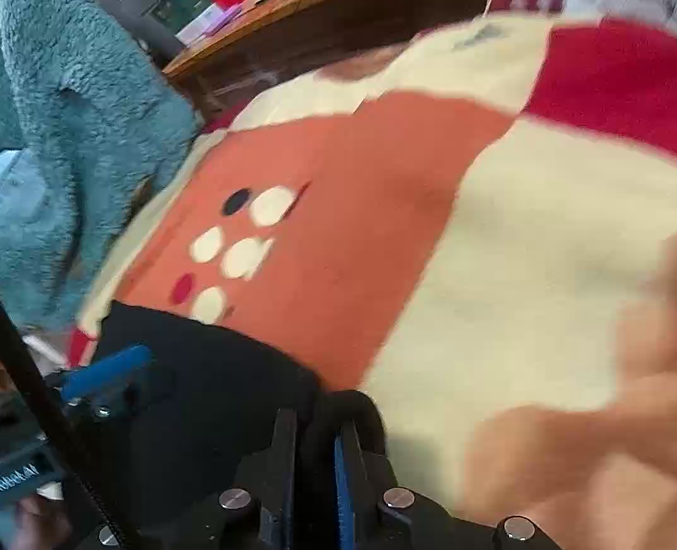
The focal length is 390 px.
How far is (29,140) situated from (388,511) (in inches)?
18.04

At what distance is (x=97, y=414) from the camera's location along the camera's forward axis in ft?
0.449

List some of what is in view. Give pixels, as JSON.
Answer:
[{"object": "pants", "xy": [202, 369]}]

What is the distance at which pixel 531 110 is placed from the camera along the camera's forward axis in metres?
0.171

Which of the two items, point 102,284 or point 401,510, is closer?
point 401,510

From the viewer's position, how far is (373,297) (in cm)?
16.1

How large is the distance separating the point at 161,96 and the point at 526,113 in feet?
1.221

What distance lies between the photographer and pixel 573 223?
4.88 inches

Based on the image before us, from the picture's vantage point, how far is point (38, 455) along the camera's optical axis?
9.8cm

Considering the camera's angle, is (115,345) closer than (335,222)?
No

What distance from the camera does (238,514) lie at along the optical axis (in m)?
0.065

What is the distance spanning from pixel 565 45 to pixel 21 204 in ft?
1.700

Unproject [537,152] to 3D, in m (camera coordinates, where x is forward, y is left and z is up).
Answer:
(0.147, -0.086, 0.055)

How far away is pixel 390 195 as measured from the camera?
0.174 metres

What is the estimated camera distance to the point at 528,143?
153mm

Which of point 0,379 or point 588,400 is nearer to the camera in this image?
point 588,400

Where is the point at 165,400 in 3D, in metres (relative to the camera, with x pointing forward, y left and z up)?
(0.167, 0.083, -0.059)

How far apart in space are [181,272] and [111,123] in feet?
0.641
